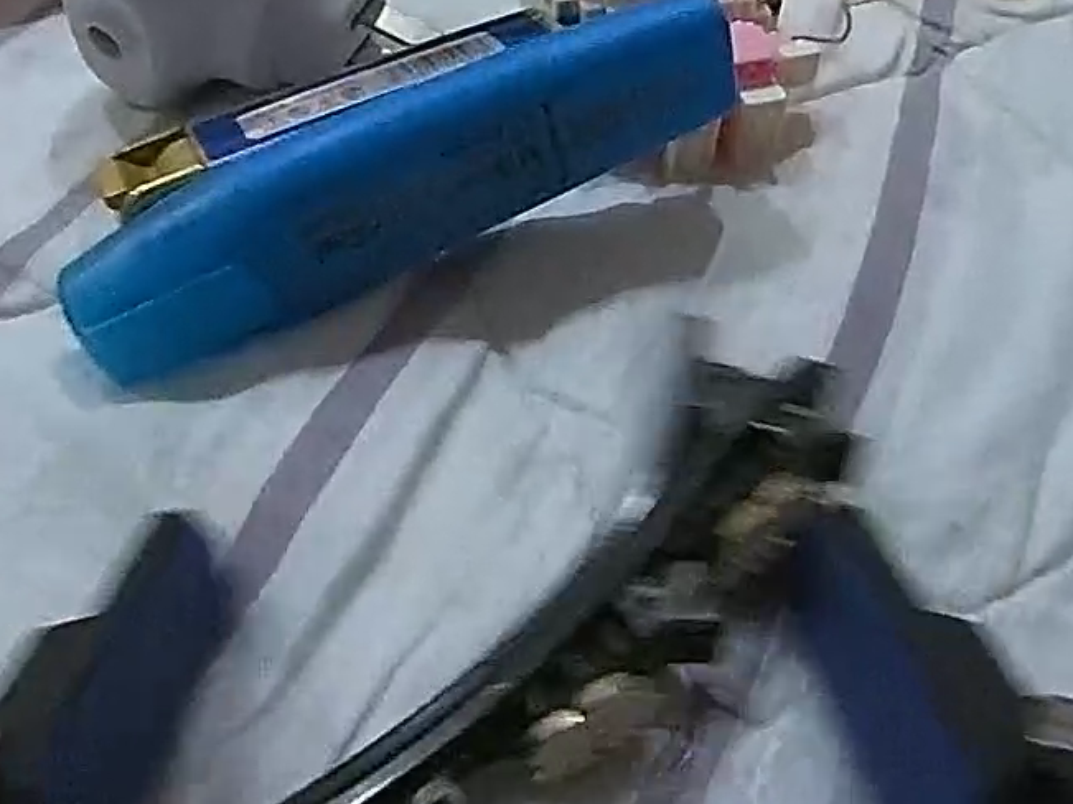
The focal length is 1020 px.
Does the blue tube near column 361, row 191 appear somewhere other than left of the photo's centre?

no

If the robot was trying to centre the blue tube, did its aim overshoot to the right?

yes

